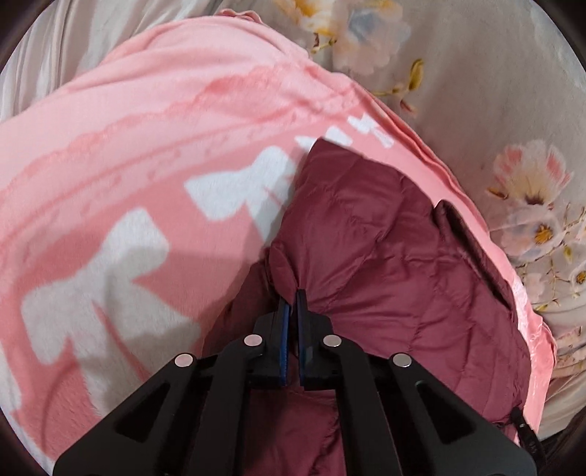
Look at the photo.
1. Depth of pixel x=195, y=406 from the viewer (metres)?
roughly 0.051 m
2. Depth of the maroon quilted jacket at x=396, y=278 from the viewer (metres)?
roughly 0.143 m
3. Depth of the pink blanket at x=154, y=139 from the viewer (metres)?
roughly 0.163 m
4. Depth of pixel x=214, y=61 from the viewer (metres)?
roughly 0.215 m
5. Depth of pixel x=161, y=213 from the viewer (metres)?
roughly 0.127 m
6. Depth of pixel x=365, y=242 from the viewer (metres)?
roughly 0.156 m
